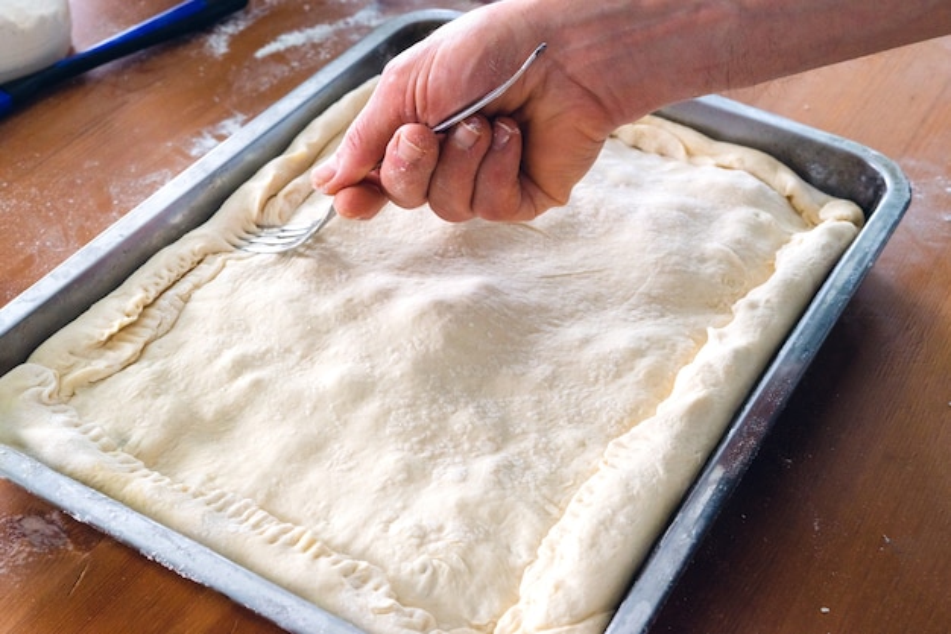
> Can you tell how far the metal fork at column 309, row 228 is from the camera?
70.2 centimetres
